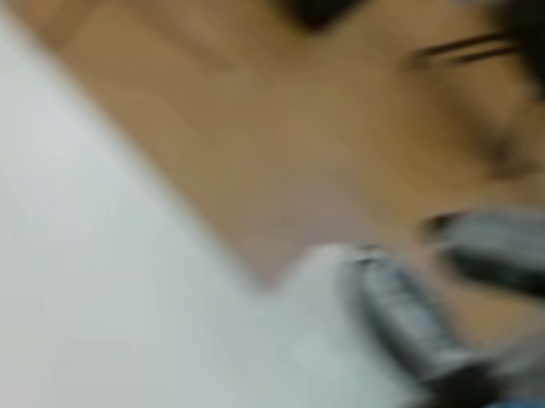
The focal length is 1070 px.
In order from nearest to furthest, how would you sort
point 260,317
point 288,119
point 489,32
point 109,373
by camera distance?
point 109,373 → point 260,317 → point 288,119 → point 489,32

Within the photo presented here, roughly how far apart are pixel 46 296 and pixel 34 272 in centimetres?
1.8

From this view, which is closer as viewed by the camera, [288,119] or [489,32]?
[288,119]

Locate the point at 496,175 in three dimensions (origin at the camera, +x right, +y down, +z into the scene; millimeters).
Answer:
(760, -95, 3578)

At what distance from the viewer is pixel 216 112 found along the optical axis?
249.1 cm

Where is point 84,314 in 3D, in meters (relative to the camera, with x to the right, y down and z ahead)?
(-0.117, 0.069, 0.693)

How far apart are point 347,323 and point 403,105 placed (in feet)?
8.096

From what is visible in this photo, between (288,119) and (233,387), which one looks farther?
(288,119)

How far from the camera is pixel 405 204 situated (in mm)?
2922

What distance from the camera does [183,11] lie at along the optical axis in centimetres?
270.4

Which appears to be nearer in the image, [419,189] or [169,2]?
[169,2]

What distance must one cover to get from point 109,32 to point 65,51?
0.625 ft

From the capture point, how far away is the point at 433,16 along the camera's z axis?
3.815 m

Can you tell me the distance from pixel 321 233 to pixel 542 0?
4.588 ft

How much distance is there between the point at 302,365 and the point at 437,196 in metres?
2.317

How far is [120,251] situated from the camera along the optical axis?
75.7cm

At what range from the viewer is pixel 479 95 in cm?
395.1

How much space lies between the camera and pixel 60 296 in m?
0.685

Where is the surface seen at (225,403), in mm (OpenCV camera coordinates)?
(-32, 137, 743)

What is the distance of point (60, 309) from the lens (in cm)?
67.9

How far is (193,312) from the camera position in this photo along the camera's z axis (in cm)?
77.7

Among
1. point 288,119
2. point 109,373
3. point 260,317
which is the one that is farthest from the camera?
point 288,119

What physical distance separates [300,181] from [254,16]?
62.7cm
